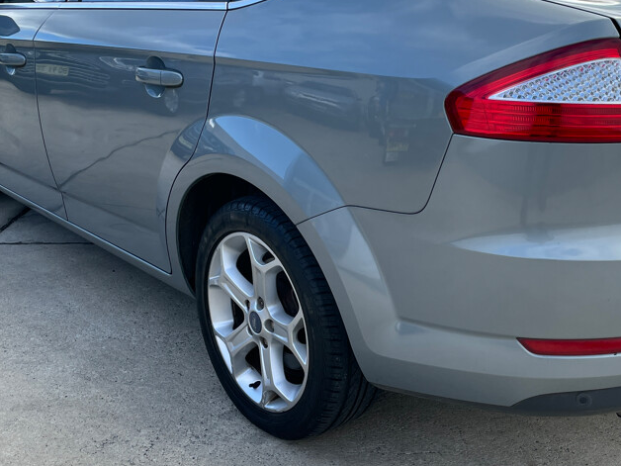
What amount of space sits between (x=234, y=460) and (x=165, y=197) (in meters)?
0.84

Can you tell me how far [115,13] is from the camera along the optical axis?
290cm

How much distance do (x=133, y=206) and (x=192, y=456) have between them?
912 millimetres

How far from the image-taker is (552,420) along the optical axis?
2574mm

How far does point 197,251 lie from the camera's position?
108 inches

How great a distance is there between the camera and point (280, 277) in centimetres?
242

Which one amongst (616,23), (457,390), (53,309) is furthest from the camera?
(53,309)

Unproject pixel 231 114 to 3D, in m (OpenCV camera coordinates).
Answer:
(-0.21, -0.33, 2.35)

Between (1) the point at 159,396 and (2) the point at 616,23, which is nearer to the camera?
(2) the point at 616,23

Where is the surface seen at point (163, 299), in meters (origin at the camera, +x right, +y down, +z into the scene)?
(-0.60, 0.27, 3.58)

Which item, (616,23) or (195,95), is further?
(195,95)

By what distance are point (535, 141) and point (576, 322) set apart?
40cm

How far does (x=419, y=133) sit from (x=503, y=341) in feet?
1.65

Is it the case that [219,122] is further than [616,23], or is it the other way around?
[219,122]

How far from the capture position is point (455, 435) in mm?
2535

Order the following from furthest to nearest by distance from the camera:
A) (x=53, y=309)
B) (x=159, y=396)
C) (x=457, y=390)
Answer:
(x=53, y=309) → (x=159, y=396) → (x=457, y=390)

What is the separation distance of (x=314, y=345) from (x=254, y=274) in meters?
0.33

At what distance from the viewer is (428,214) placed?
6.11ft

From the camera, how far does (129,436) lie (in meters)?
2.63

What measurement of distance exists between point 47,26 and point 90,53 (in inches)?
16.1

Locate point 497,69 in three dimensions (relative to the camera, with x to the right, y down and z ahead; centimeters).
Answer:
(39, -34, 174)

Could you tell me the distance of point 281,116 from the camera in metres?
2.20

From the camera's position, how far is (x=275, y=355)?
8.13ft
